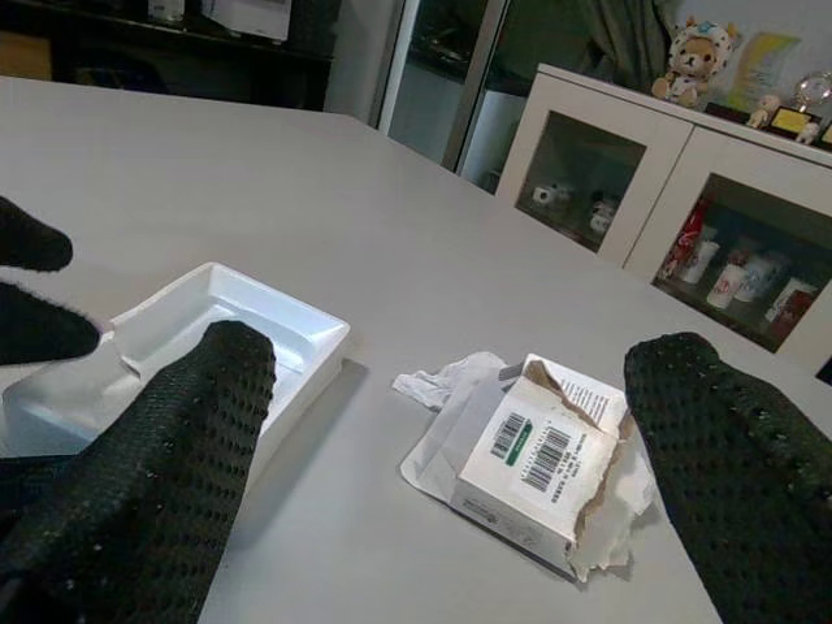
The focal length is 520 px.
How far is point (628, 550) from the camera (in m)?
0.26
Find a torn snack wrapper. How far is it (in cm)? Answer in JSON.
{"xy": [529, 454], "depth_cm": 24.7}
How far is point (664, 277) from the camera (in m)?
1.02
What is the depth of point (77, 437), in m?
0.22
